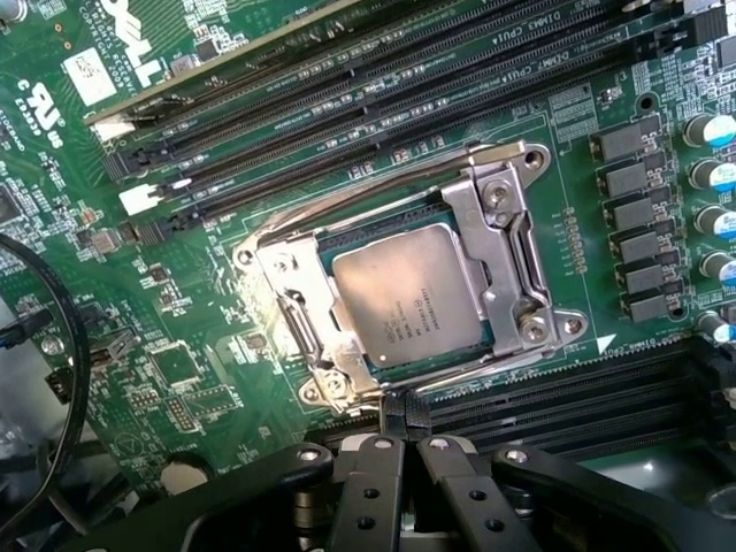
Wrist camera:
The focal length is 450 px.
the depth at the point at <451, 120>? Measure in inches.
5.0
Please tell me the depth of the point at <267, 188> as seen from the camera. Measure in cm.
14.1
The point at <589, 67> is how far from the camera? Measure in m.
0.119
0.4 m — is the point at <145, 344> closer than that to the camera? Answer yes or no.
yes
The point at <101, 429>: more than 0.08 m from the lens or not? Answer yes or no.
yes
